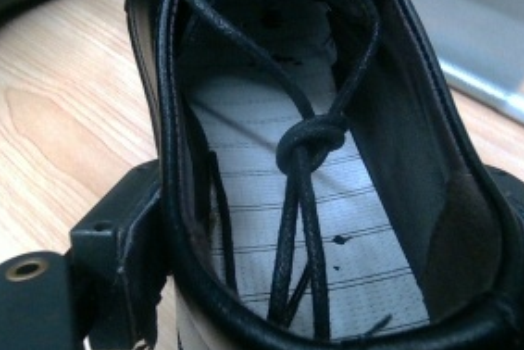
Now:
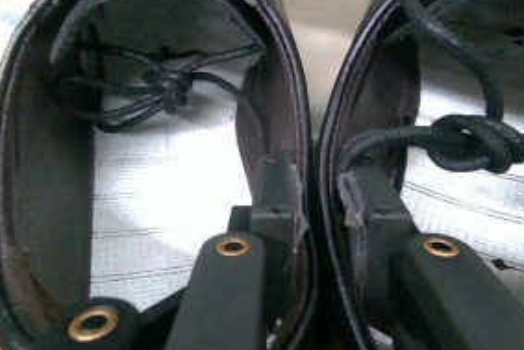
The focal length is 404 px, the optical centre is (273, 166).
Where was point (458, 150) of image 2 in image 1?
moved
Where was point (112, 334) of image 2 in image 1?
on the gripper
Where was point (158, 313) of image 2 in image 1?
on the gripper
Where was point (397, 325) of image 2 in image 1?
on the gripper
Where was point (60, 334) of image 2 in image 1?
on the gripper
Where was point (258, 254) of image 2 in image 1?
on the gripper
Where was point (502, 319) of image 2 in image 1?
on the gripper
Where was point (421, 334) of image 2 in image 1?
on the gripper
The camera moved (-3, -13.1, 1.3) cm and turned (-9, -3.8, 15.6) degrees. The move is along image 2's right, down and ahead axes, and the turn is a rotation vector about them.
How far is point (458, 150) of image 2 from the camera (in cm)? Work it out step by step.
Same point in image 1: it moved, so can't triangulate
Depth by eye ≈ 10.5 cm
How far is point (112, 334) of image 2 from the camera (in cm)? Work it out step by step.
Same point in image 1: it moves with the camera, so can't triangulate
Depth by eye ≈ 5.5 cm
